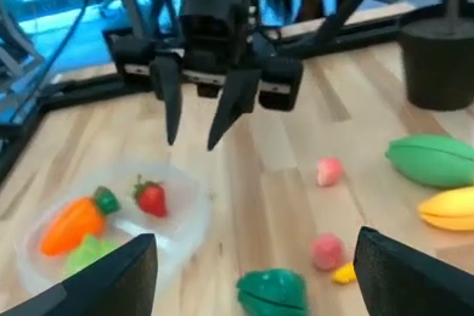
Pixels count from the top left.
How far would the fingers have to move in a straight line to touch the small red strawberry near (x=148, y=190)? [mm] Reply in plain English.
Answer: Close to 316 mm.
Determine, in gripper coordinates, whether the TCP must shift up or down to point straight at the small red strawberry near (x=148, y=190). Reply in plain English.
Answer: The gripper should go down.
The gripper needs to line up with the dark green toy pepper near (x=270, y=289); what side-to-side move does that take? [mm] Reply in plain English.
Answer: Close to 28 mm right.
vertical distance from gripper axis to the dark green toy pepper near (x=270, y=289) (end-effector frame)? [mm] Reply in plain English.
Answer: Nudge it 114 mm down.
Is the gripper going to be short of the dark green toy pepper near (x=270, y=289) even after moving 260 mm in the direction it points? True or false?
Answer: False
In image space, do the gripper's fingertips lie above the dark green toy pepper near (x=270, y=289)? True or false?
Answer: True.
